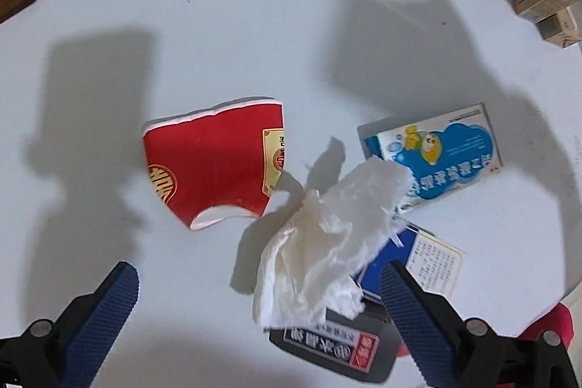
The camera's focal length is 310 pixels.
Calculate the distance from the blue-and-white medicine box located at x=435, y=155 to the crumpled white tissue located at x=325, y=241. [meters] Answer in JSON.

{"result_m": 0.110}

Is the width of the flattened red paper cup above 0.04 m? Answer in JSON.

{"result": true}

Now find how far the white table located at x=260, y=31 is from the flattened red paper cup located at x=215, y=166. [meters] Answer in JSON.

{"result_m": 0.113}

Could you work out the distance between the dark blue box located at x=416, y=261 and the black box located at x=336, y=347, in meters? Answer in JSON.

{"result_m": 0.081}

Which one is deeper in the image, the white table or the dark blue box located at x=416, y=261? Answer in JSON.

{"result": "white table"}

